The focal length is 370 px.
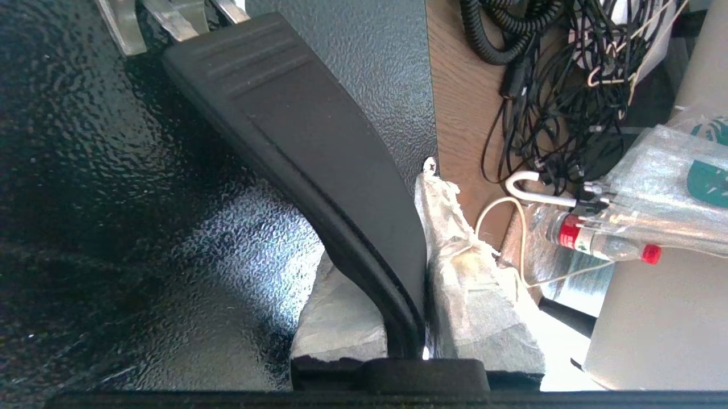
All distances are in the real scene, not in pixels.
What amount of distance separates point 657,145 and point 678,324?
1.130 feet

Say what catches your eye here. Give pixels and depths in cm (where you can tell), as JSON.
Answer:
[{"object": "plastic bottle", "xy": [597, 241], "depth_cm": 73.1}, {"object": "silver bracket", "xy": [164, 17]}]

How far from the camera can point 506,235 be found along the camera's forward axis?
2.553 ft

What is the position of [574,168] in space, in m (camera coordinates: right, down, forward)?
(0.505, -0.092, 0.896)

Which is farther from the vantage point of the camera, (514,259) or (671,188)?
(514,259)

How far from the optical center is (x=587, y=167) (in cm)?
92.7

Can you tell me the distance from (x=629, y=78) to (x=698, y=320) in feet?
1.73

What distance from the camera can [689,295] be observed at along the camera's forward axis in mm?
691

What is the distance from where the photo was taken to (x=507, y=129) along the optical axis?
703 mm

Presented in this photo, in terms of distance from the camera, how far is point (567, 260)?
0.96 meters

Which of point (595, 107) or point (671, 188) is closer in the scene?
point (671, 188)

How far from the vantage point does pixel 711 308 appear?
0.66m

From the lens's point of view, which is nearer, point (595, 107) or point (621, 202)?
point (621, 202)

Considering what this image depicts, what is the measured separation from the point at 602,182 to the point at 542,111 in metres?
0.19

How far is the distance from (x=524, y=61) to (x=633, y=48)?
1.178ft

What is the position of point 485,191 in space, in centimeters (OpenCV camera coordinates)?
(22.8, -2.8, 71.0)

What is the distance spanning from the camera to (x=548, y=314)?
37.22 inches

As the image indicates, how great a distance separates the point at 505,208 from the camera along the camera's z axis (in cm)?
75.5
